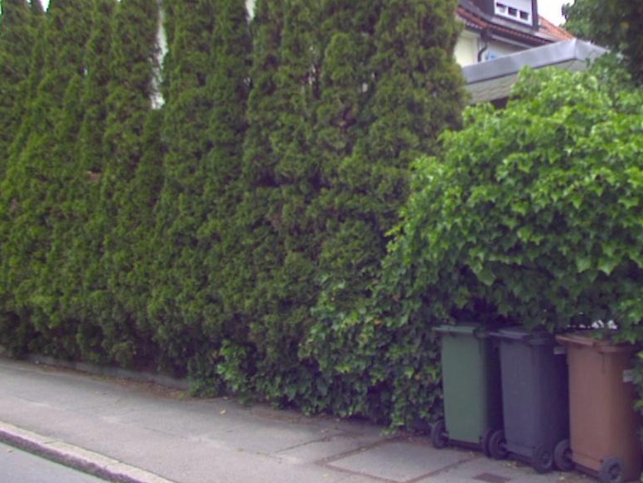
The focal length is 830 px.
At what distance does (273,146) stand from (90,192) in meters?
3.34

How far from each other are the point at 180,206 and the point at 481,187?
374 centimetres

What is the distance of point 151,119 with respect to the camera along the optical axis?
29.9ft

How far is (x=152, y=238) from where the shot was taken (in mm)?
8838

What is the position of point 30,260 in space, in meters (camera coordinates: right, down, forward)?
(-3.63, 0.22, 10.77)

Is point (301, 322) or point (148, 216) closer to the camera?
point (301, 322)

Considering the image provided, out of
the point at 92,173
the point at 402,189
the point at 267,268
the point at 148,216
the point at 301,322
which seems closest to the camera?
the point at 402,189

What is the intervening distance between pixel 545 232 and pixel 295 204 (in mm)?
2739

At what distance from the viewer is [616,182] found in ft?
15.3

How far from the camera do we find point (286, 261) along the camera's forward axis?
735cm

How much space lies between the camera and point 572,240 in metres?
4.85

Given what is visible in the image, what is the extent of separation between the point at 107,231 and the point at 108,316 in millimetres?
915

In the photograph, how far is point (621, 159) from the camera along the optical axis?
15.3 feet

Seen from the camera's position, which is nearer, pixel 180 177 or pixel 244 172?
pixel 244 172

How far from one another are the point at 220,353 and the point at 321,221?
2.20m

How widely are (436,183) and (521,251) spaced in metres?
0.74

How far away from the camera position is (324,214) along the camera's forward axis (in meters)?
6.85

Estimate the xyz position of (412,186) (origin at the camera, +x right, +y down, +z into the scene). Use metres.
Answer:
(0.70, -0.41, 6.30)

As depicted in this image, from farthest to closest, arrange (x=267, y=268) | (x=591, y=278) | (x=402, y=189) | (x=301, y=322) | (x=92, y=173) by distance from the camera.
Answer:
(x=92, y=173) → (x=267, y=268) → (x=301, y=322) → (x=402, y=189) → (x=591, y=278)

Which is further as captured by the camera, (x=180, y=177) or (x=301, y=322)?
(x=180, y=177)

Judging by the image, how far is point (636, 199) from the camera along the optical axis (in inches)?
181

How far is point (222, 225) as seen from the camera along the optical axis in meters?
7.78

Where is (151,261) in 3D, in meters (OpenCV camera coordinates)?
(-1.75, 0.20, 8.78)
